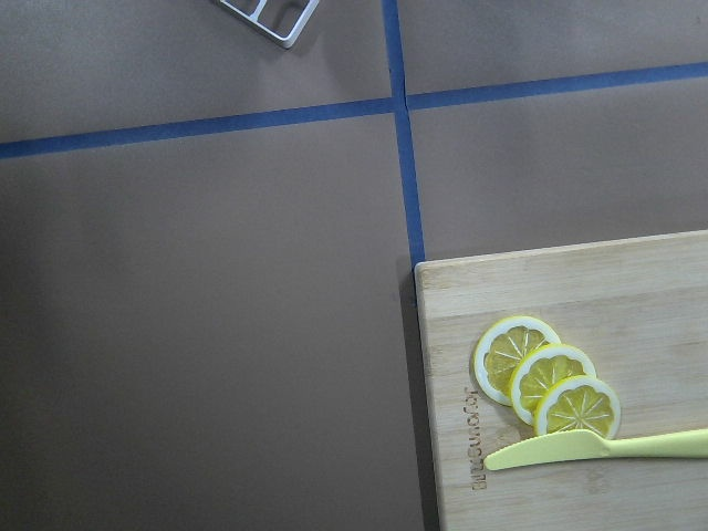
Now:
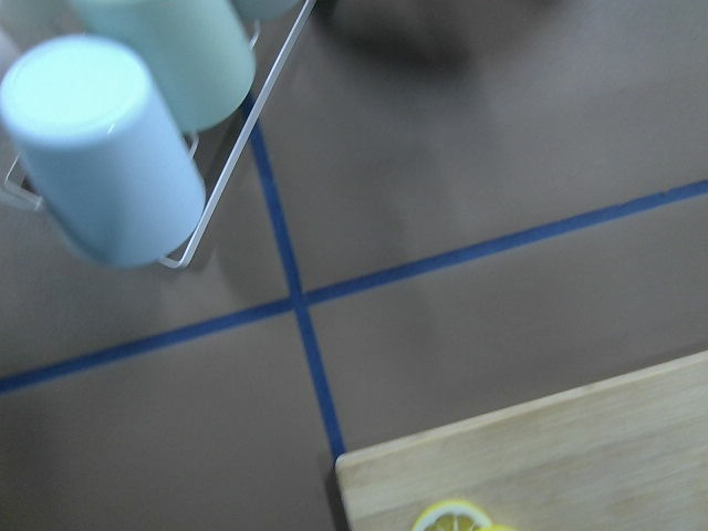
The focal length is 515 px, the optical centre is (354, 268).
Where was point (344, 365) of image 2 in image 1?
[437, 175]
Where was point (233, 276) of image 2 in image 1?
[338, 66]
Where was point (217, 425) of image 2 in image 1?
[302, 214]
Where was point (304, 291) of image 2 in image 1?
[407, 94]
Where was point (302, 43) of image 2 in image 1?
out of view
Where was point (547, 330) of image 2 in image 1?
[644, 172]
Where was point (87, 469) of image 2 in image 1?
[167, 238]
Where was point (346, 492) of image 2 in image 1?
[424, 293]
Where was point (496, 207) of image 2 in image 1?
[617, 38]
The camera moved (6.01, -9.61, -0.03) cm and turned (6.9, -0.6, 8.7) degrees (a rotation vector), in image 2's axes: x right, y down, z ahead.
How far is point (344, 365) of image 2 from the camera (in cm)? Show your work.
Match in image 1: (437, 175)
Lens distortion: small
Without the rotation = (437, 175) rotated by (-6.9, 0.6, -8.7) degrees = (431, 226)
Shift in y = 226 - 365 = -139 px
Pixels from centre = 226 - 268 = -42 px
Depth = (focal length · move down - pixels from centre · move ahead) / shift = (515 · (-9.61) - (-42) · (-0.03)) / (-139) = (-4949.15 - 1.26) / (-139) = -4950.41 / (-139) = 35.6 cm
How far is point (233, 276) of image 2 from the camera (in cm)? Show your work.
Match in image 1: (338, 66)
Lens distortion: small
Without the rotation = (338, 66) rotated by (-6.9, 0.6, -8.7) degrees = (319, 139)
Shift in y = 139 - 276 = -137 px
Pixels from centre = 139 - 268 = -129 px
Depth = (focal length · move down - pixels from centre · move ahead) / shift = (515 · (-9.61) - (-129) · (-0.03)) / (-137) = (-4949.15 - 3.87) / (-137) = -4953.02 / (-137) = 36.2 cm
